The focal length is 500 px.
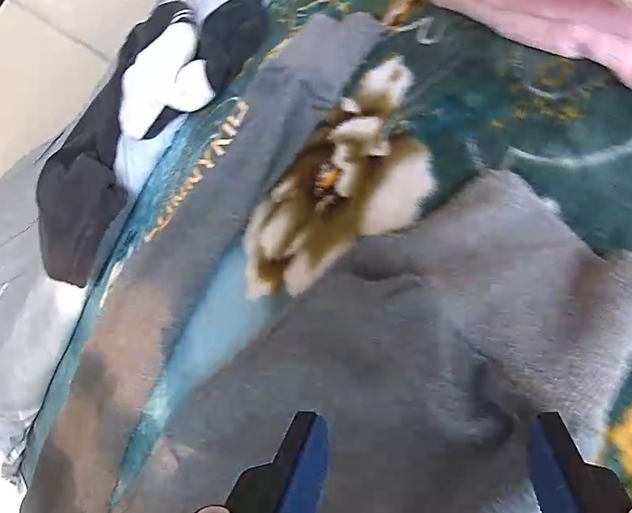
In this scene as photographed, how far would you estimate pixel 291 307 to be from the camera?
0.794ft

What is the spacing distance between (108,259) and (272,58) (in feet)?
1.108

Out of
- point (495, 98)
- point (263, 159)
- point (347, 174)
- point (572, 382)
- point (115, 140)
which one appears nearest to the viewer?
point (572, 382)

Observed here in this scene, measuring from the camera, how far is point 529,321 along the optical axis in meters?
0.141

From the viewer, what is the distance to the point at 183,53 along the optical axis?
18.70 inches

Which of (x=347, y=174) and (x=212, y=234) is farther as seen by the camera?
(x=212, y=234)

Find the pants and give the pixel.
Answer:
(451, 324)

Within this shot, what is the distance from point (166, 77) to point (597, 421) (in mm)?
483

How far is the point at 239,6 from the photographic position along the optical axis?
1.589 ft

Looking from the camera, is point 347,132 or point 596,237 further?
point 347,132

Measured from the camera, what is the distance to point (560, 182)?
16.7 centimetres

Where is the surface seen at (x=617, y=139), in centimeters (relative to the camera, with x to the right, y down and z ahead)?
(10.9, -4.6, 15.5)

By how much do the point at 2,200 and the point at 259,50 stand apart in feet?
4.068

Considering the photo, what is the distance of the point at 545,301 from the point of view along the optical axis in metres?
0.141

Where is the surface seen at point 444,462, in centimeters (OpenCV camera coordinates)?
(4.2, 7.0, 15.3)

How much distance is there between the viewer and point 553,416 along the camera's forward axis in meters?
0.100

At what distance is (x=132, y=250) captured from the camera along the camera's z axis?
0.539 meters

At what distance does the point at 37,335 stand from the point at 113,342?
31.5cm
